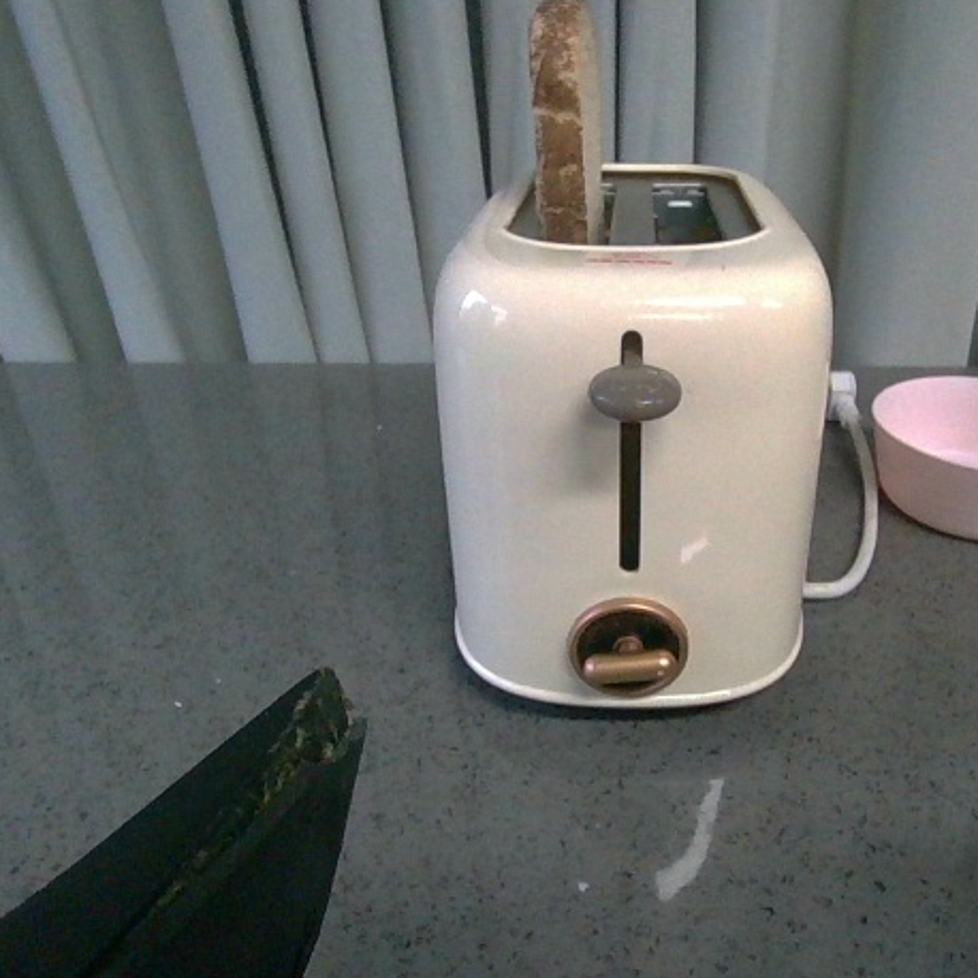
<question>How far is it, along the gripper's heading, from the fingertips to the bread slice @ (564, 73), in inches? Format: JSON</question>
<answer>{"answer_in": 9.3}</answer>
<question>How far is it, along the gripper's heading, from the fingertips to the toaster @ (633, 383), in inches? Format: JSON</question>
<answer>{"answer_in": 4.9}</answer>
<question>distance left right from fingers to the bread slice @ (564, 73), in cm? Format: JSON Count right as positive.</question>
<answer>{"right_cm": -2.5}</answer>
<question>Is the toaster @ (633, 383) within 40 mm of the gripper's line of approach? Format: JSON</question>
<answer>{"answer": true}</answer>
